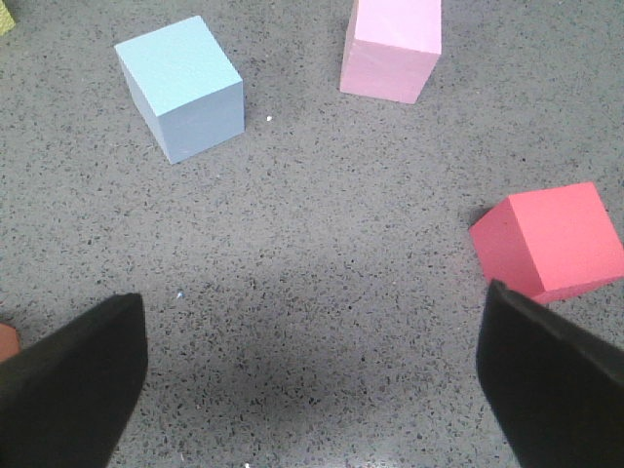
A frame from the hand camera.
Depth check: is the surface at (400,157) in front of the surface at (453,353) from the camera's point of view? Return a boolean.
false
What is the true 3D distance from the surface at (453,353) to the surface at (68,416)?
28.0 centimetres
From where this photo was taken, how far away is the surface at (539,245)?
28.6 centimetres
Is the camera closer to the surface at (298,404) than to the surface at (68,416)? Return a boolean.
false
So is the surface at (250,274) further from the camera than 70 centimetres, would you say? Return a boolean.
false
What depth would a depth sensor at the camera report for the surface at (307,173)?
35.4 centimetres
